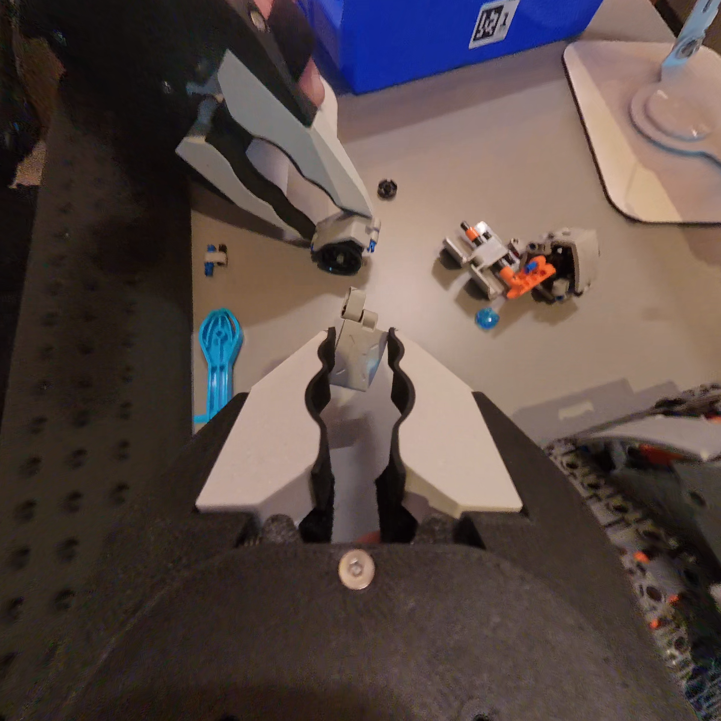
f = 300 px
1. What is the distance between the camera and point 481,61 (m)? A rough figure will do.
0.30 m
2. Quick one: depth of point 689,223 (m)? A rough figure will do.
0.25 m
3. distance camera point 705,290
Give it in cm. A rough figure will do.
23 cm
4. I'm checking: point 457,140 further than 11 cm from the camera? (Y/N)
Y
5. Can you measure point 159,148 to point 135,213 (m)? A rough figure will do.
0.06 m
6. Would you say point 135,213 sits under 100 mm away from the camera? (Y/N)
N
